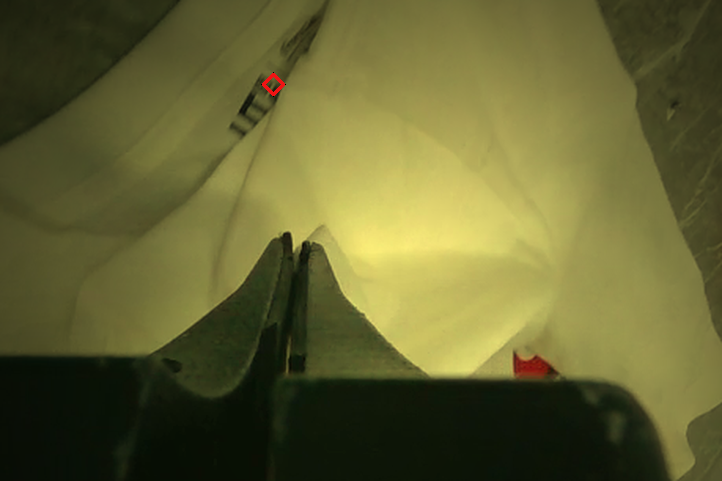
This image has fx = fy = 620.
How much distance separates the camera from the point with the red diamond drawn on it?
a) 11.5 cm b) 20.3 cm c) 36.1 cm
b) 20.3 cm
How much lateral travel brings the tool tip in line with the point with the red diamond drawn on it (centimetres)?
1.2 cm left
